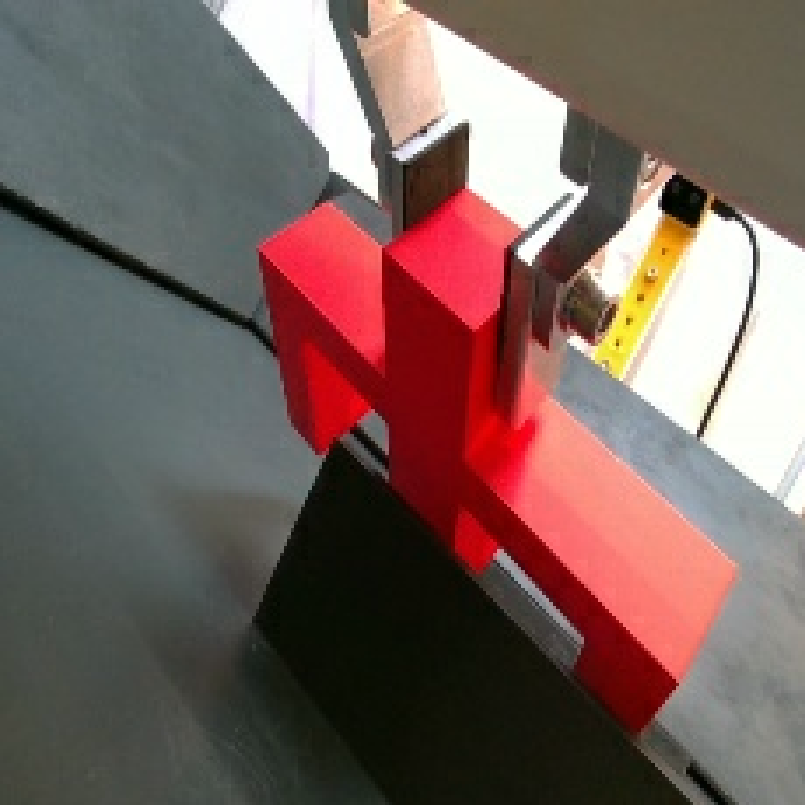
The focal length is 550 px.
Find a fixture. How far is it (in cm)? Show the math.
Location: (439, 719)
Edge pixels: (390, 796), (539, 653)
Span in the image = sqrt((539 - 390)**2 + (796 - 653)**2) = 207 px
True span ~ 4.8 cm
Distance from the camera = focal length * true span / span in the image = 550 * 4.8 / 207 = 12.8 cm
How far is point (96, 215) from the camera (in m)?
0.349
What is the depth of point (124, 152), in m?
0.370
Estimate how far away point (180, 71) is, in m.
0.421
